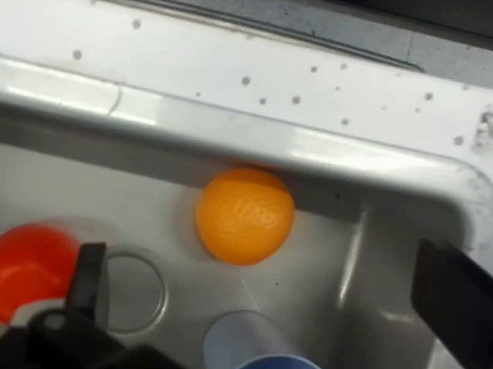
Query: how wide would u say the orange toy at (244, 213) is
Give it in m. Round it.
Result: 0.04 m
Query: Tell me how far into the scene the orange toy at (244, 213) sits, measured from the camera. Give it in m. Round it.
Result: 0.23 m
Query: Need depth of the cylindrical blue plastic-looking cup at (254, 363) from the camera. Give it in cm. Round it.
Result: 21 cm
